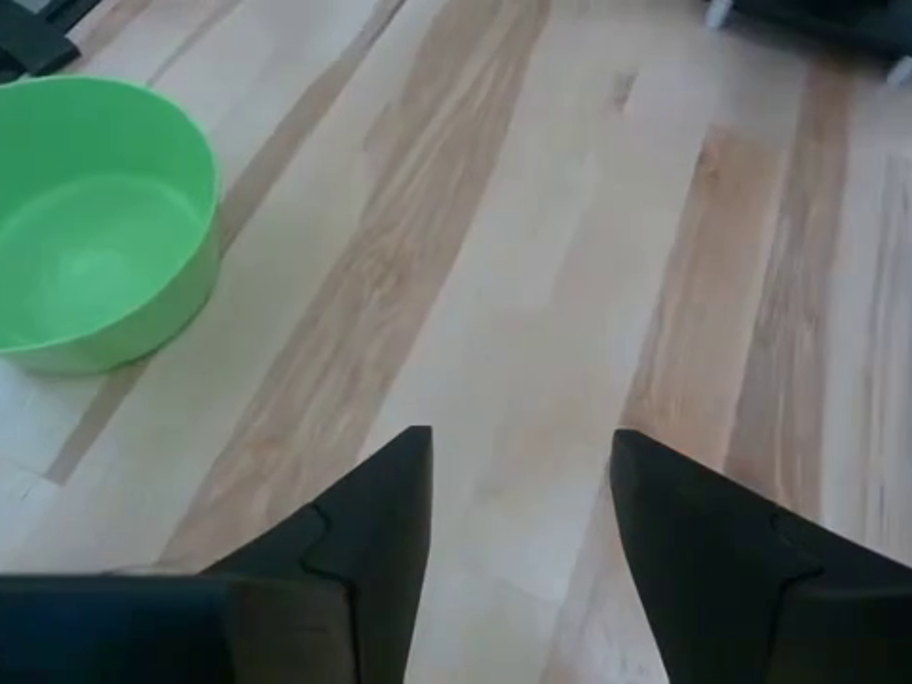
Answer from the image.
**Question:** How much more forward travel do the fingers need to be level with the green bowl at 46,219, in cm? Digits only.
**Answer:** 16

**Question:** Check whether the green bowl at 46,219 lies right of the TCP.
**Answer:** no

